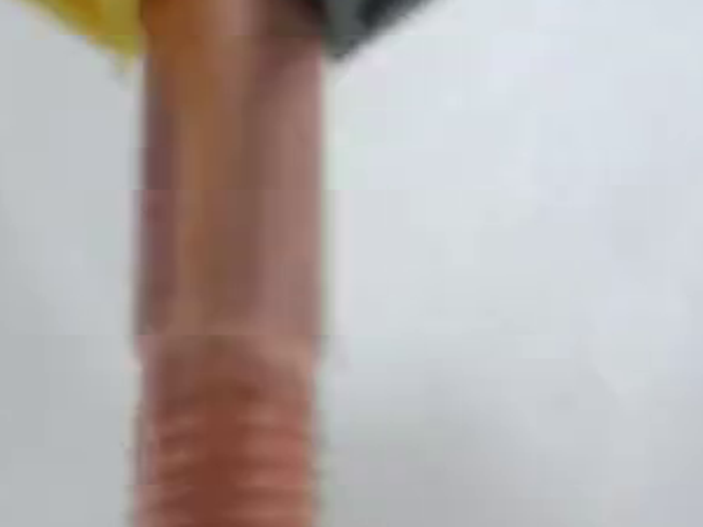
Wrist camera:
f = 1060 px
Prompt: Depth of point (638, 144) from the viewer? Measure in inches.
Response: 6.7 in

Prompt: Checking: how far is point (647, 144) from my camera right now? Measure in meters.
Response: 0.169 m

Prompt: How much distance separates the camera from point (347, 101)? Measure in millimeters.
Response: 163 mm

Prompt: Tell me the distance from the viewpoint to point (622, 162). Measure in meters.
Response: 0.170 m

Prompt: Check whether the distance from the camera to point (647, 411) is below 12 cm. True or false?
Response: False

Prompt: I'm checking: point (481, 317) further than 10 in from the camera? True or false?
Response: False

